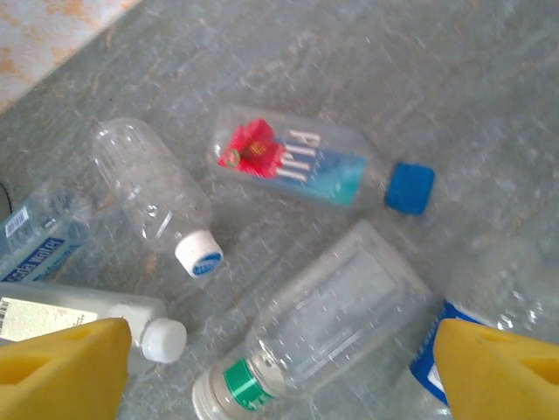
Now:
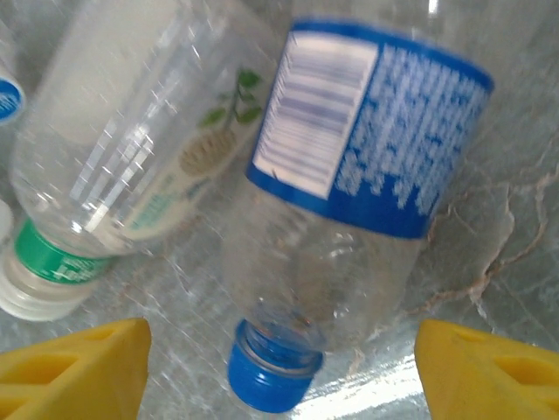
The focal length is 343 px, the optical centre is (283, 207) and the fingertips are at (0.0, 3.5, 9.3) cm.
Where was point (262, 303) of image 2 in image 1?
out of view
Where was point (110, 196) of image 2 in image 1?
[326, 372]
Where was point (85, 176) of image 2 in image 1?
[315, 357]
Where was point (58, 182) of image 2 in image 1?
[293, 356]
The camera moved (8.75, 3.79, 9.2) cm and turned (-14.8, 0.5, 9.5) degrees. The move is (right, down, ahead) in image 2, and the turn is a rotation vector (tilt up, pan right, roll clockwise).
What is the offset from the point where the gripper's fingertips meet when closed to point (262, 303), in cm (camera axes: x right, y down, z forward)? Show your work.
Same point in image 1: out of view, so can't triangulate
Estimated depth ≈ 9.1 cm
Right of the camera = (x - centre x) · depth / focal length = (262 - 283) · 9.1 / 343 = -0.6 cm
Down from the camera = (y - centre y) · depth / focal length = (303 - 207) · 9.1 / 343 = 2.5 cm
Offset = (right, down, depth) - fingertips = (-0.6, 2.5, 9.1) - (0.0, 3.5, 9.3) = (-0.6, -1.0, -0.2) cm
Would the fingertips close on that exact spot? yes
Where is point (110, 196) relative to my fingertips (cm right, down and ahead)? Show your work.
Same point in image 1: (326, 372)
Lens distortion: small
Corrected for the turn = (326, 372) rotated by (14.8, -0.5, -9.5) degrees = (337, 265)
Parallax in x = 337 - 110 = 227 px
Pixels from centre = 337 - 283 = 54 px
Depth = (focal length · move right - pixels from centre · move ahead) / parallax = (343 · 8.75 - 54 · 9.2) / 227 = (3001.25 - 496.8) / 227 = 2504.45 / 227 = 11.0 cm
Right of the camera = (x - centre x) · depth / focal length = (110 - 283) · 11.0 / 343 = -5.5 cm
Down from the camera = (y - centre y) · depth / focal length = (196 - 207) · 11.0 / 343 = -0.4 cm
Offset = (right, down, depth) - fingertips = (-5.5, -0.4, 11.0) - (0.0, 3.5, 9.3) = (-5.5, -3.9, 1.7) cm
Would the fingertips close on that exact spot? no
